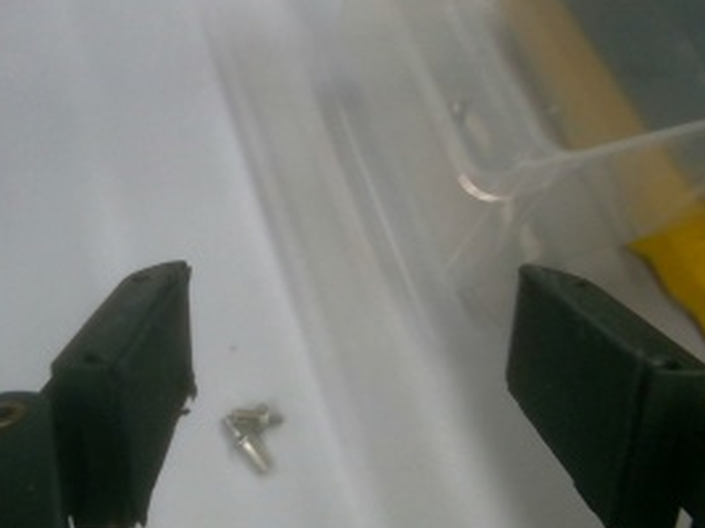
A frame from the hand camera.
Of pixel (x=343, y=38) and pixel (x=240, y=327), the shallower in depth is pixel (x=240, y=327).
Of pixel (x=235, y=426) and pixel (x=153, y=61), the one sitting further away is pixel (x=153, y=61).
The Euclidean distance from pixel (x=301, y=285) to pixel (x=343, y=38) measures 11.9 centimetres.
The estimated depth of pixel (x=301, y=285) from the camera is 20.4 centimetres.
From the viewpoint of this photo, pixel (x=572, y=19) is 20.4 centimetres away.
